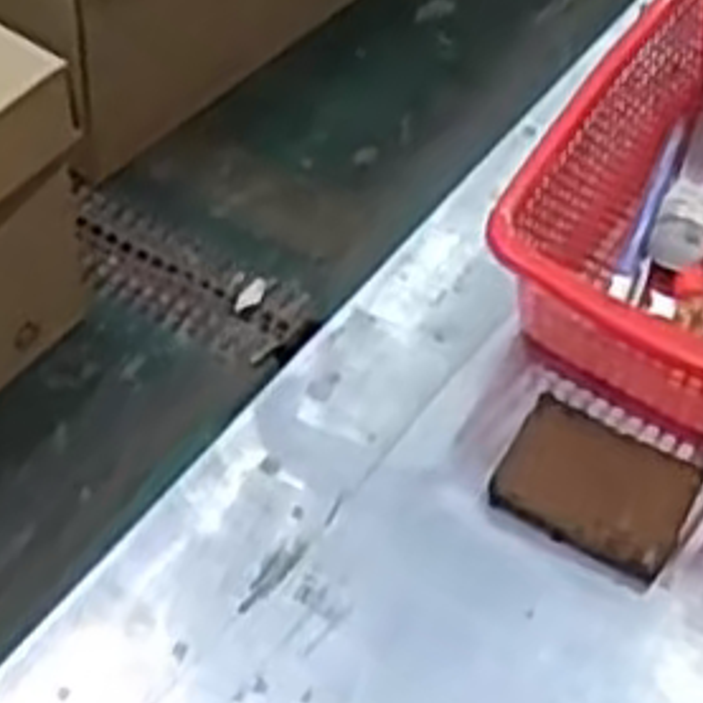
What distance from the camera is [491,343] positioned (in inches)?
24.21

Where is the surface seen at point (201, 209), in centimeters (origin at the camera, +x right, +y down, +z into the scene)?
(-6.3, -6.0, 67.4)

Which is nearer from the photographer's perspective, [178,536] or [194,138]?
[178,536]

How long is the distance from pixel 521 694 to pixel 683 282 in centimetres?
18.7

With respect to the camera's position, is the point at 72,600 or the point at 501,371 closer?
the point at 72,600

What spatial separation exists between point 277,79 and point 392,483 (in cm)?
24.0

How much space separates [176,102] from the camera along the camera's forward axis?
688 mm

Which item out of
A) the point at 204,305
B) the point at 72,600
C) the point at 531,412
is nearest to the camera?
the point at 72,600

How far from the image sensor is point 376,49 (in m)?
0.75

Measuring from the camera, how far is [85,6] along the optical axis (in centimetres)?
60.8

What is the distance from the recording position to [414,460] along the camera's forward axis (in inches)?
22.89

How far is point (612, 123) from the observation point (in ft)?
2.11

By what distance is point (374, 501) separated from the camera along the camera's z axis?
56.8 centimetres

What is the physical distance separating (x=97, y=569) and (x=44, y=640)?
0.03 metres

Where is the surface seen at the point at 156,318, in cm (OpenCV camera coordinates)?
(-7.8, -1.3, 63.9)

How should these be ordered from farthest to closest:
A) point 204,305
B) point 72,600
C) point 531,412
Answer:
1. point 204,305
2. point 531,412
3. point 72,600

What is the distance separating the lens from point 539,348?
608 millimetres

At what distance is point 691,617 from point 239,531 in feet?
0.52

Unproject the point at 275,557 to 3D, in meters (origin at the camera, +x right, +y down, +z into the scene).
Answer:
(-0.026, 0.071, 0.553)

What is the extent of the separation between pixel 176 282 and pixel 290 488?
4.81 inches

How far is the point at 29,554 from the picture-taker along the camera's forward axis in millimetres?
558

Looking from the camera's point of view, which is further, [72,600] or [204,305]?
[204,305]

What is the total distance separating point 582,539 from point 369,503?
0.249 ft
